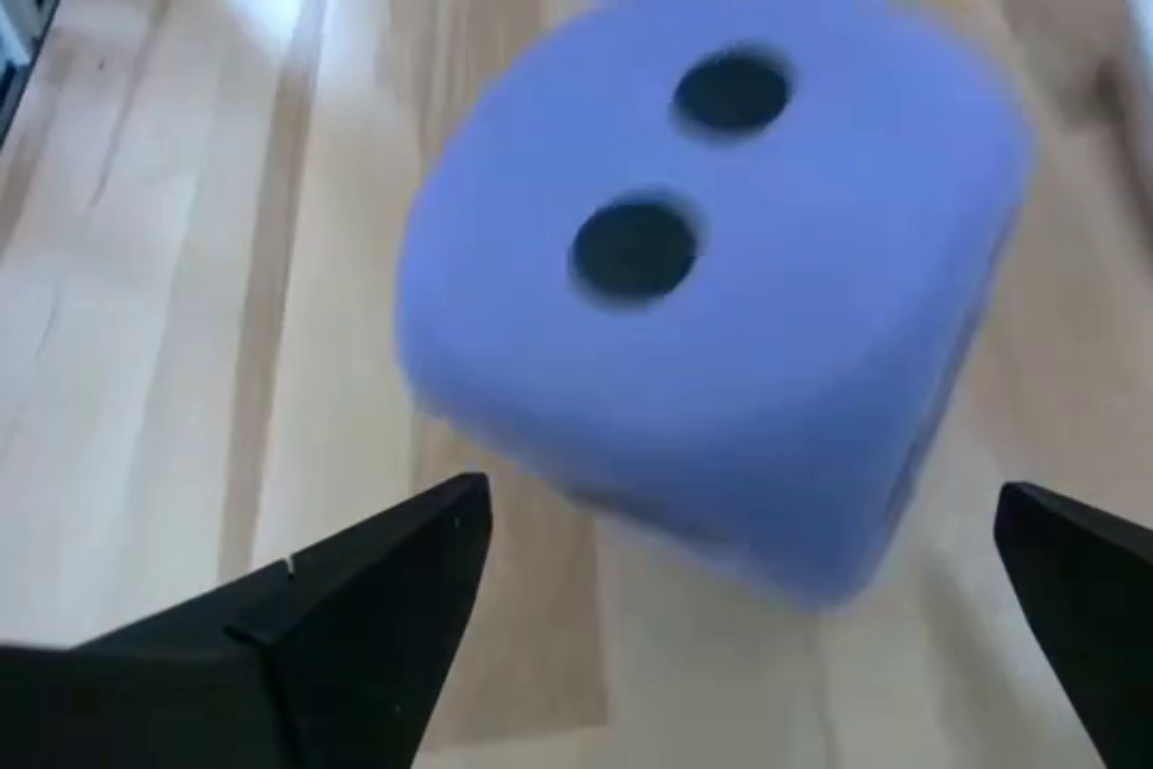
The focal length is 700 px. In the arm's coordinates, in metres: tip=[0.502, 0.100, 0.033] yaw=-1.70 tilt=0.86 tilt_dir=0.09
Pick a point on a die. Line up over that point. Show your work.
Die: at (703, 280)
Going straight down, the gripper lands at: (748, 505)
Gap right in the image ≈ 0.001 m
Gap up in the image ≈ 0.018 m
Image right, in the arm's axes = (cos(yaw), sin(yaw)) = (cos(-1.70), sin(-1.70)) = (-0.129, -0.992)
Image up, in the arm's axes = (-sin(yaw), cos(yaw)) = (0.992, -0.129)
Move = gap right * image right + gap up * image up = 0.001 * (-0.129, -0.992) + 0.018 * (0.992, -0.129) = (0.018, -0.003) m
Goal = tip + move = (0.502, 0.100) + (0.018, -0.003) = (0.520, 0.097) m
Length of the move = sqrt(0.018^2 + (-0.003)^2) = 0.018 m
Lined up to begin with (within 0.02 m)? 0.018 < 0.02, so yes
